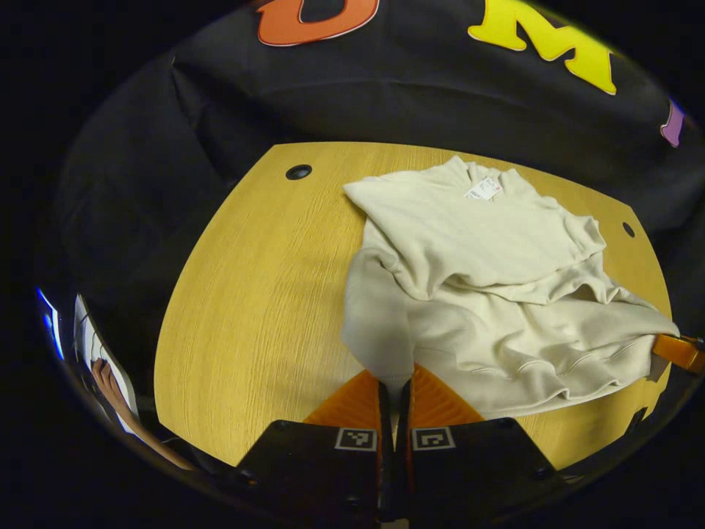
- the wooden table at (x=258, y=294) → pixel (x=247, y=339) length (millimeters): 59
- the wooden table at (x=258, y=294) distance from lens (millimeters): 250
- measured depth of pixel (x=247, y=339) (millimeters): 221
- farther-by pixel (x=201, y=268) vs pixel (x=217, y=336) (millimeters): 57
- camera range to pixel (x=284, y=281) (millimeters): 256
